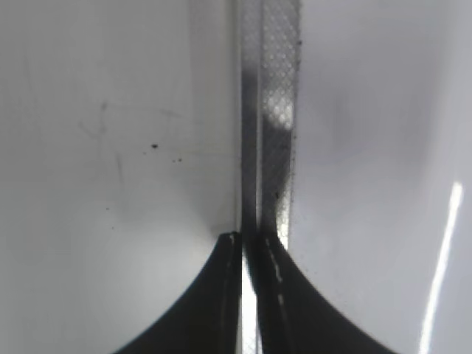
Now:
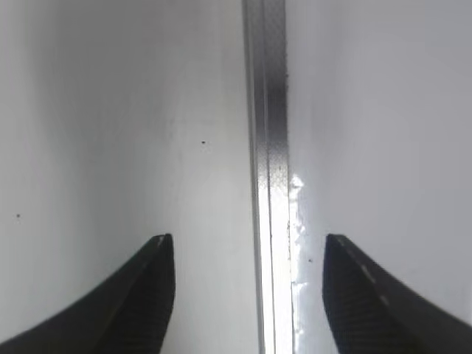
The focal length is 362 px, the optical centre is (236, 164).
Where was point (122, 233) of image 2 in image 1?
[32, 281]
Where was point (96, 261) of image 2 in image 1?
out of view
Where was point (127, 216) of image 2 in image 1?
[38, 256]
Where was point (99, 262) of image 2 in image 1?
[1, 320]
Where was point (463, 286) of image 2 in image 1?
out of view
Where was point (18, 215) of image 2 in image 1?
out of view
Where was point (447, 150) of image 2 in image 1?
out of view
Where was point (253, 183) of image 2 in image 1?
[244, 207]
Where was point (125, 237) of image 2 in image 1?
[37, 286]
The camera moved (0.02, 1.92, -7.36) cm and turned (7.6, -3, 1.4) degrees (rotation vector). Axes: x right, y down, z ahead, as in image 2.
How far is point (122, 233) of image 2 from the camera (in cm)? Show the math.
Same point in image 1: (32, 281)
Lens distortion: small
With the camera's turn undone = (32, 281) rotated by (-7.6, 3, -1.4) degrees = (50, 337)
Shift in y = 337 − 233 = 104 px
Pixels from centre = 337 − 164 = 173 px
Depth = (focal length × move down − pixels from centre × move ahead) / shift = (362 × 1.92 − 173 × (-7.36)) / 104 = (695.04 − (-1273.28)) / 104 = 1968.32 / 104 = 18.9 cm
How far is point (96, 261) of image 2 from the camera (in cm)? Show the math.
Same point in image 1: out of view, so can't triangulate
Depth ≈ 19.3 cm
